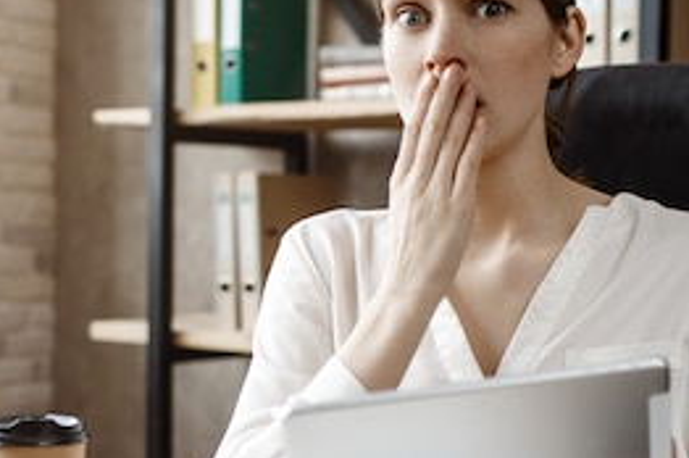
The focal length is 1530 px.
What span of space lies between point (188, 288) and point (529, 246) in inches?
76.5

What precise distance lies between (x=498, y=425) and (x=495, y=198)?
631mm

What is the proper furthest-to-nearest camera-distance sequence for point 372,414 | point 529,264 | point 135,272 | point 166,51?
point 135,272 → point 166,51 → point 529,264 → point 372,414

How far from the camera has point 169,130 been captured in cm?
291

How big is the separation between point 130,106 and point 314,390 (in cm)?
229

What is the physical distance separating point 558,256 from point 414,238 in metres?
0.20

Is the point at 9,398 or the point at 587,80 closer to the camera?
the point at 587,80

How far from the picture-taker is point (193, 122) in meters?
2.91

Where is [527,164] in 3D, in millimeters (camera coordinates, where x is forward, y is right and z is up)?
(1553, 182, 64)

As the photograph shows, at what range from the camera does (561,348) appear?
4.76ft

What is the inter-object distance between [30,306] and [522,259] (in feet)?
7.31

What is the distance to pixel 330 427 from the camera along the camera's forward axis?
0.94 metres

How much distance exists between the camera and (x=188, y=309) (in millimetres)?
3436

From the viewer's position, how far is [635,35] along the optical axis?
242cm

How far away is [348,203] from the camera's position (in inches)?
125

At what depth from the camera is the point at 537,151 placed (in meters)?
1.57

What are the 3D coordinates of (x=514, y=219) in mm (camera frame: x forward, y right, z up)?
(1558, 170, 9)

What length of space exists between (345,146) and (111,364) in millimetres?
798

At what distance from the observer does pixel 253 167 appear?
10.8 feet

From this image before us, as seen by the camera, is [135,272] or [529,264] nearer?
[529,264]

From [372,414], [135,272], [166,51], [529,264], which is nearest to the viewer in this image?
[372,414]

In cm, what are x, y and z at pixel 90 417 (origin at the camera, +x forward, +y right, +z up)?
(354, -59, -44)

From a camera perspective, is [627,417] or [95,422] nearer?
[627,417]
